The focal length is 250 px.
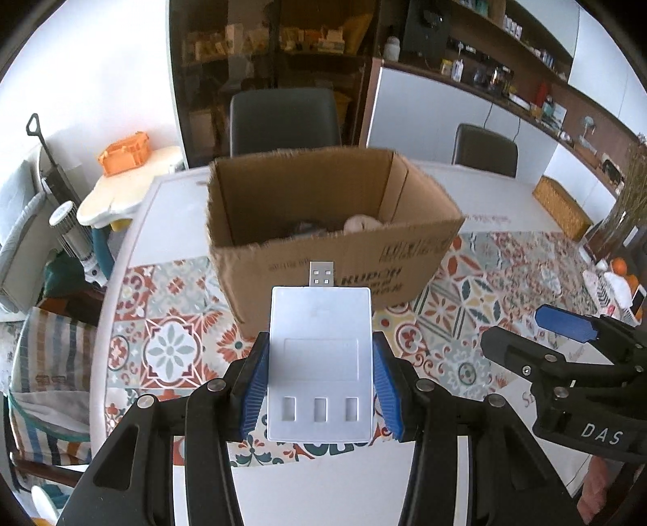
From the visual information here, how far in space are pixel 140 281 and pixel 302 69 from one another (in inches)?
42.87

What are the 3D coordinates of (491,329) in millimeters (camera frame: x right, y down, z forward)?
(96, 36, 115)

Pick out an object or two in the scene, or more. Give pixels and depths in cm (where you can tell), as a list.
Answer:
- orange crate (124, 155): 91.7 cm
- white USB adapter (321, 365): 10.4 cm
- cardboard box (323, 227)

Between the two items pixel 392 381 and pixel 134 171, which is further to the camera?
pixel 134 171

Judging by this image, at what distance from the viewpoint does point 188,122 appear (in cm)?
89.3

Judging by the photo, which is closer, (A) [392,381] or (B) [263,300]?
(A) [392,381]

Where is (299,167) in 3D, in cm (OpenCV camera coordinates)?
(-2.8, -11.3, 28.1)

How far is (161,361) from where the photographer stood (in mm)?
241

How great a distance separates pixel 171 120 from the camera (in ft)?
3.45

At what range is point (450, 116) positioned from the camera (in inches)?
36.89

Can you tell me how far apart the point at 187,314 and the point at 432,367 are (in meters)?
0.32

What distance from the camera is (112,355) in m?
0.23

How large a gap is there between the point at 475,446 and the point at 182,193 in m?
0.57

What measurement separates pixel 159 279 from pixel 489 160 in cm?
99.0

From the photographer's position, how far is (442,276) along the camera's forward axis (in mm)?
366

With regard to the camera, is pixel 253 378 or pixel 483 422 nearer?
pixel 483 422

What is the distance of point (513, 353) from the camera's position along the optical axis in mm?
93

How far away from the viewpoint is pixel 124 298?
0.29 m
